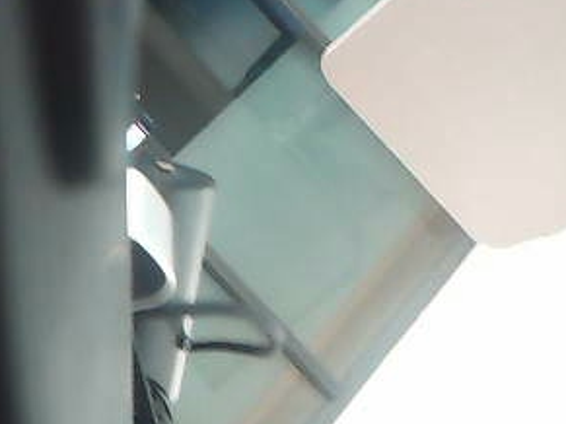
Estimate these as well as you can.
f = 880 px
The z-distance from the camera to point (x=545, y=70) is 91.4 centimetres.
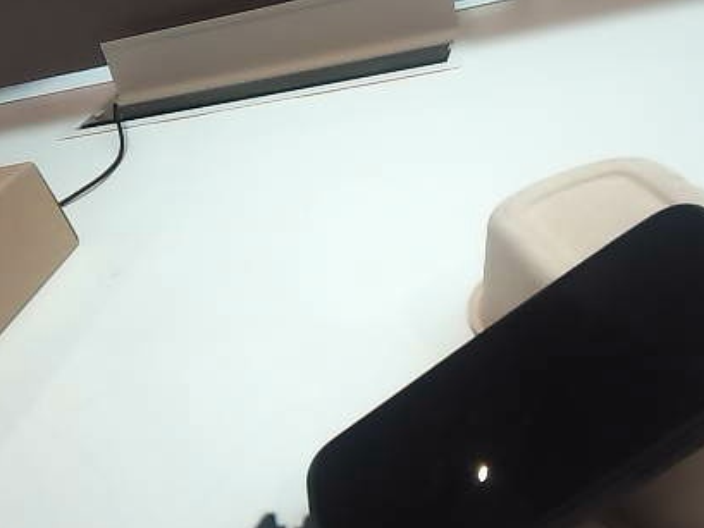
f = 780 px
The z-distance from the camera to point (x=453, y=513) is 23.0 centimetres.
